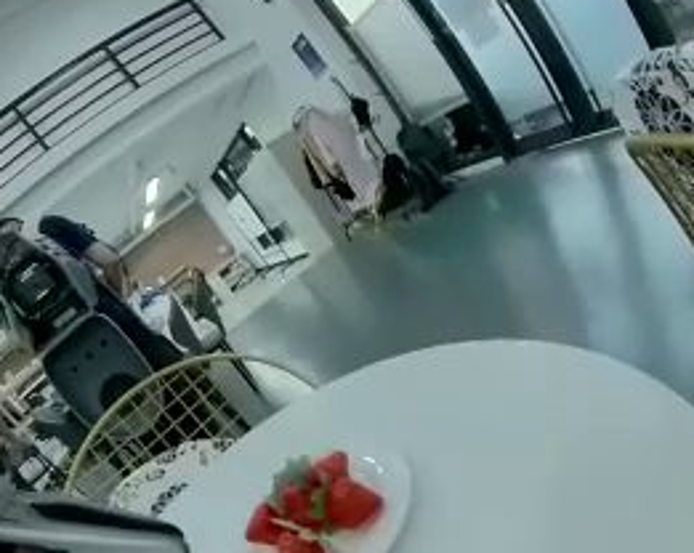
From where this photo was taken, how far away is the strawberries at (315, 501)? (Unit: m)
About 0.23 meters from the camera.
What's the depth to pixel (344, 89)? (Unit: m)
Maybe 3.68 meters.
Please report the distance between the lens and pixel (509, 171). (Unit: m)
Its depth is about 3.25 meters.
